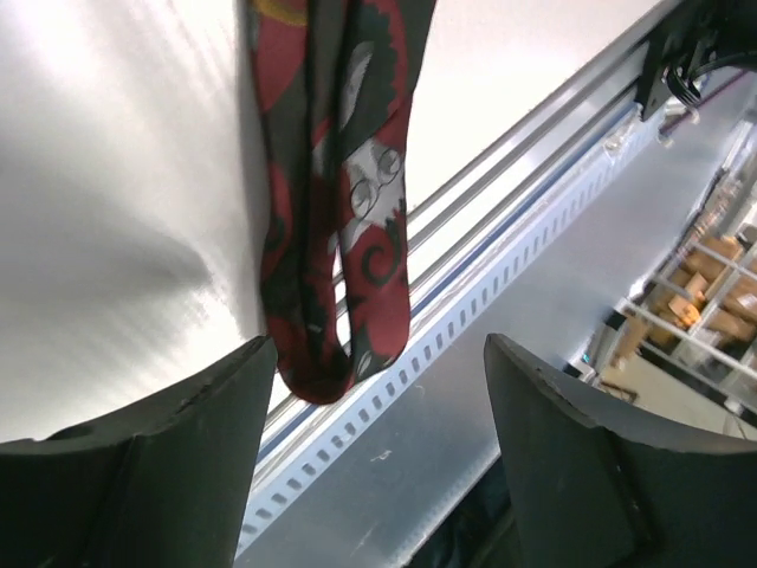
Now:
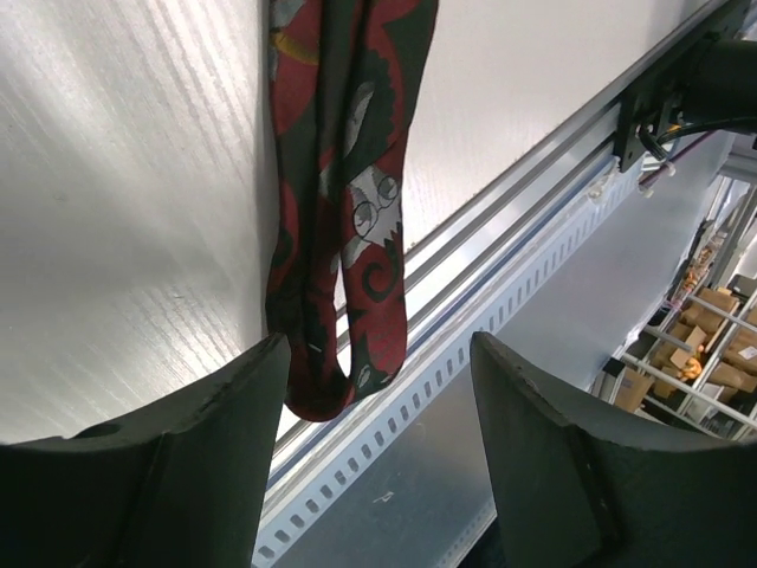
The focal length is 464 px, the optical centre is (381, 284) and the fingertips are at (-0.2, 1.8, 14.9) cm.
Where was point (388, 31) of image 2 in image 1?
out of view
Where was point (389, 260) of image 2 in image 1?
[391, 241]
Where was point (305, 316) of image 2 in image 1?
[303, 298]
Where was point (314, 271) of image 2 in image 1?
[310, 252]
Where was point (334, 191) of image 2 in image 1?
[329, 167]
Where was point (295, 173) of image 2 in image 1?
[285, 152]
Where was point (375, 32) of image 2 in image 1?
out of view
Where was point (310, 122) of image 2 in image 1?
[300, 94]
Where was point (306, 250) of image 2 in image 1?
[301, 232]
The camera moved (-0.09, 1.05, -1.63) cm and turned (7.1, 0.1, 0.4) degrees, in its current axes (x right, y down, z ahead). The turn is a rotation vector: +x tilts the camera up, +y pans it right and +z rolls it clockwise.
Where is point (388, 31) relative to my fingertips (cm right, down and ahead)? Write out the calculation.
In image 1: out of view, so can't triangulate
Depth by eye ≈ 14.0 cm
Right of the camera = (x - centre x) · depth / focal length = (388 - 381) · 14.0 / 464 = 0.2 cm
Down from the camera = (y - centre y) · depth / focal length = (31 - 284) · 14.0 / 464 = -7.6 cm
Offset = (right, down, depth) - fingertips = (0.2, -7.6, 14.0) - (-0.2, 1.8, 14.9) = (0.4, -9.4, -0.9) cm
Is that point where the fingertips would close? no
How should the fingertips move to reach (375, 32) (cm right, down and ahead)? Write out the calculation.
In image 1: out of view, so can't triangulate
Depth by eye ≈ 13.8 cm
Right of the camera = (x - centre x) · depth / focal length = (375 - 381) · 13.8 / 464 = -0.2 cm
Down from the camera = (y - centre y) · depth / focal length = (32 - 284) · 13.8 / 464 = -7.5 cm
Offset = (right, down, depth) - fingertips = (-0.2, -7.5, 13.8) - (-0.2, 1.8, 14.9) = (0.0, -9.3, -1.1) cm
Is that point where the fingertips would close? no
